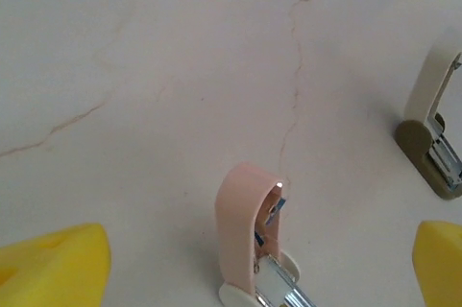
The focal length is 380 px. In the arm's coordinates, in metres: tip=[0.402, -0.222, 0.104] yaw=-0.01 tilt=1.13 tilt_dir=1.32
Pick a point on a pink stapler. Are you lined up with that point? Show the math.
Pink stapler: pixel (259, 293)
Where the gripper would land if lowered straight down: (165, 293)
Offset right in the image ≈ 0.033 m
Offset up in the image ≈ -0.001 m
Image right, in the arm's axes = (cos(yaw), sin(yaw)) = (cos(-0.01), sin(-0.01)) = (1.000, -0.010)
Image up, in the arm's axes = (-sin(yaw), cos(yaw)) = (0.010, 1.000)
Move = offset right · image right + offset up · image up = 0.033 · (1.000, -0.010) + (-0.001) · (0.010, 1.000) = (0.033, -0.001) m
Goal = tip + move = (0.402, -0.222) + (0.033, -0.001) = (0.435, -0.223) m
Distance to move = √(0.033² + (-0.001)²) = 0.033 m
Lined up (within 0.02 m)? 0.033 ≥ 0.02, so no
